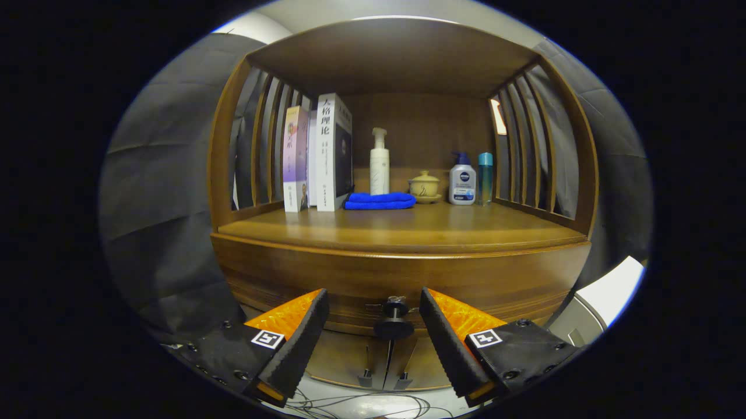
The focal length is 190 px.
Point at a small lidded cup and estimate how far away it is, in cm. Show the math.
Location: (424, 185)
Endpoints: (409, 189), (439, 185)
Size in the image = √((439 - 409)² + (189 - 185)²) = 30 px
Actual size ≈ 6.8 cm
Depth = focal length × actual size / size in the image = 190 × 6.8 / 30 = 43.1 cm
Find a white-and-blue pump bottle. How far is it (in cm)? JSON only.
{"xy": [463, 180], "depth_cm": 39.2}
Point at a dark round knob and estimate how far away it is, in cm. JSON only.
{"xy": [394, 326], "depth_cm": 12.3}
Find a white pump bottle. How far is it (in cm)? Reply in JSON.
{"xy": [379, 162], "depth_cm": 39.5}
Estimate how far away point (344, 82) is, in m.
0.36
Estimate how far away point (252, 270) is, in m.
0.19
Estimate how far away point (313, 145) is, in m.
0.33
